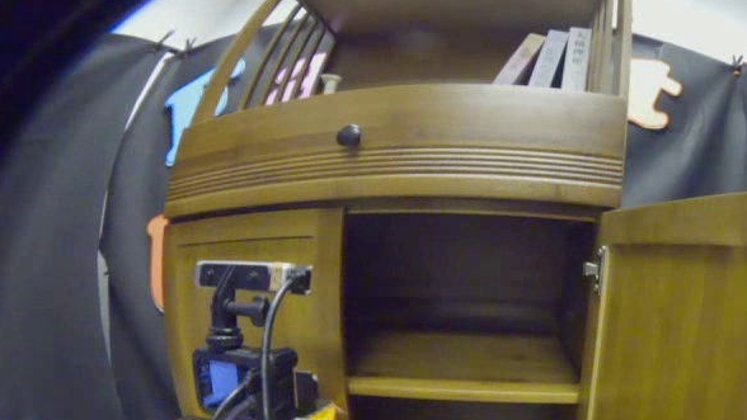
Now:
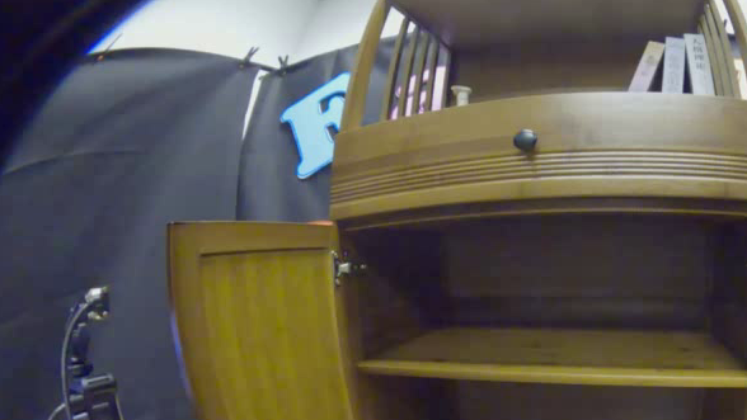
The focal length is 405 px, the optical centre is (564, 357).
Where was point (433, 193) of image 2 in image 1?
[258, 193]
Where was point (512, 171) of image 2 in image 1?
[333, 169]
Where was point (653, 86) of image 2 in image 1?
[520, 80]
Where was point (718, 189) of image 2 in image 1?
[548, 191]
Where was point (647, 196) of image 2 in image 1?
[468, 197]
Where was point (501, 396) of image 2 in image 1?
hidden
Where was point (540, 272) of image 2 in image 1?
[379, 273]
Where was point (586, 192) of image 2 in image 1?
[404, 192]
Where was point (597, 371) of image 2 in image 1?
[414, 383]
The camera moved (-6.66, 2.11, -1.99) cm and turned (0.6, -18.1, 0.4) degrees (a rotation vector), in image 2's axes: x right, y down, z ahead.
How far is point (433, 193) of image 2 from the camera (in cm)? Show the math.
Same point in image 1: (258, 193)
Lens distortion: too large to triangulate
Estimated depth ≈ 41.8 cm
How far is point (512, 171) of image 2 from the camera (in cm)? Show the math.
Same point in image 1: (333, 169)
Lens distortion: too large to triangulate
Estimated depth ≈ 40.5 cm
